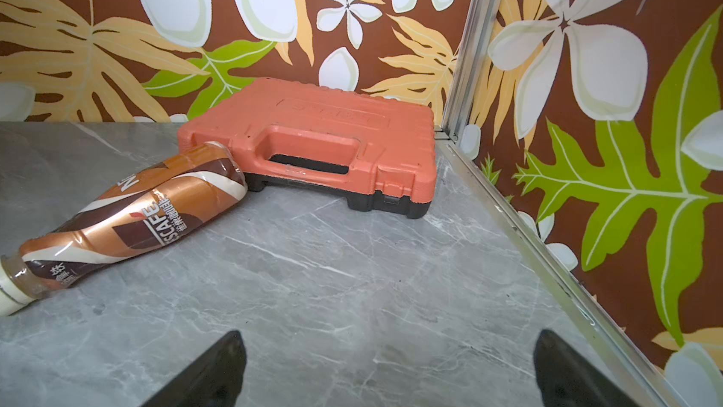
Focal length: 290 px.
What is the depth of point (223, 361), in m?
0.083
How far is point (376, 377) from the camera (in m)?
0.188
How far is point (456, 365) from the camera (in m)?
0.202
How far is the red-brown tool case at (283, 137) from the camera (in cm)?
29.9
